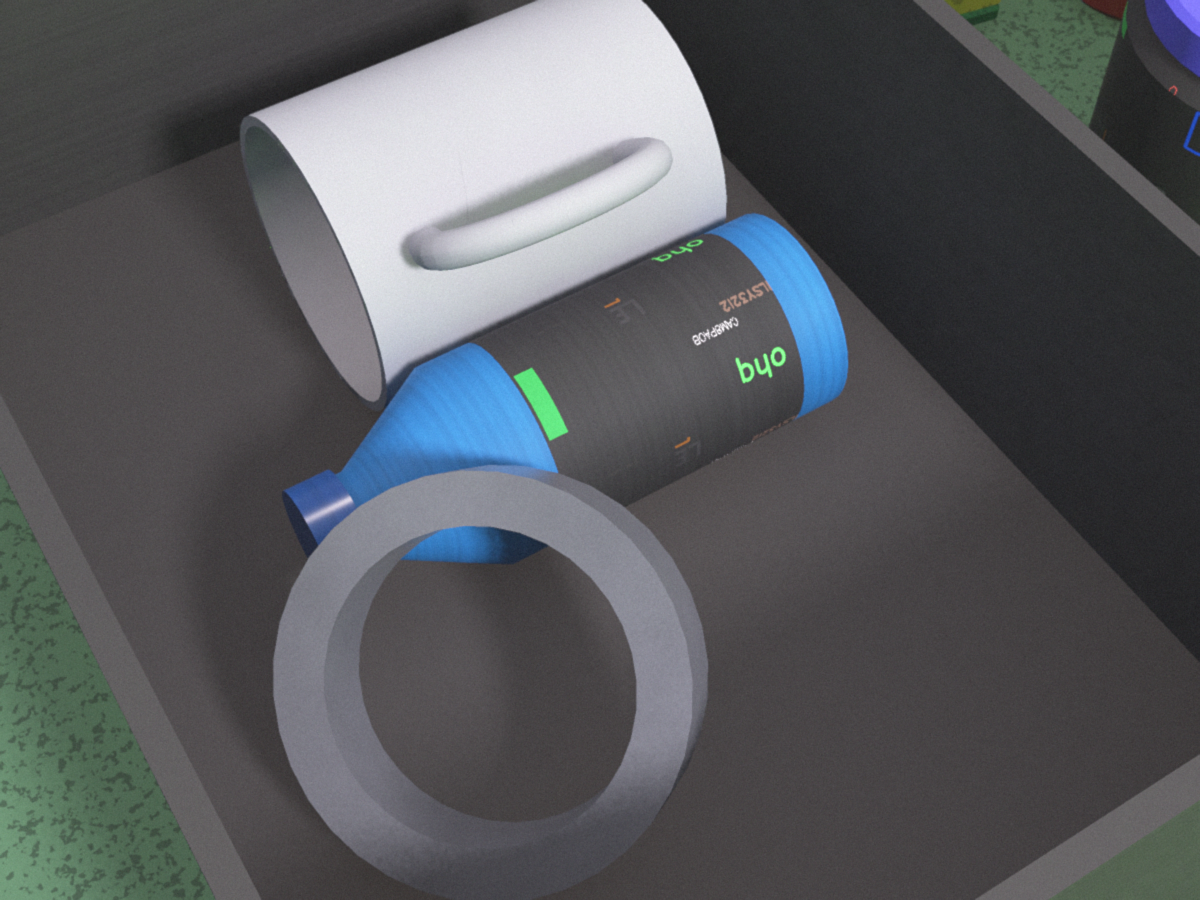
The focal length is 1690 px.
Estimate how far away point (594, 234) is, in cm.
46.8
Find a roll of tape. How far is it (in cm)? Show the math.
Position in the image: (358, 758)
Edges: (274, 682), (707, 682)
Apparent size = 707 - 274 = 433 px
Actual size ≈ 10.4 cm
Depth = focal length · actual size / apparent size = 1690 · 10.4 / 433 = 40.6 cm
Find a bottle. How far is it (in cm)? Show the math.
Position in the image: (607, 386)
Edges: (298, 539), (829, 294)
Apparent size = √((829 - 298)² + (539 - 294)²) = 585 px
Actual size ≈ 15.8 cm
Depth = focal length · actual size / apparent size = 1690 · 15.8 / 585 = 45.6 cm
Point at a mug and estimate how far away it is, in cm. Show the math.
Position in the image: (475, 162)
Edges: (429, 43), (545, 305)
Apparent size = √((545 - 429)² + (305 - 43)²) = 287 px
Actual size ≈ 8.0 cm
Depth = focal length · actual size / apparent size = 1690 · 8.0 / 287 = 47.1 cm
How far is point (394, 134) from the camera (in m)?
0.448
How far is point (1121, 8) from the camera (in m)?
0.605
